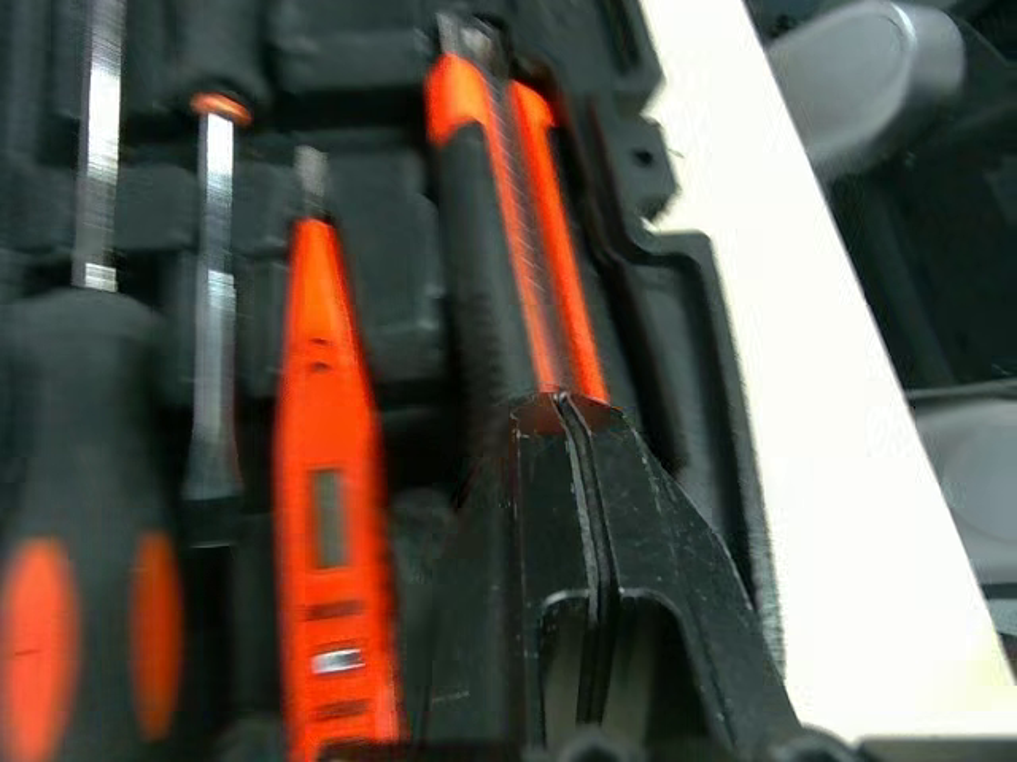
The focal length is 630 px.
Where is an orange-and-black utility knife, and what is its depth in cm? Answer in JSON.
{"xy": [340, 697], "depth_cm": 9.8}
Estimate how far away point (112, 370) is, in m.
0.109
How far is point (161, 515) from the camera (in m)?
0.107
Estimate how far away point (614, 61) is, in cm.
14.3
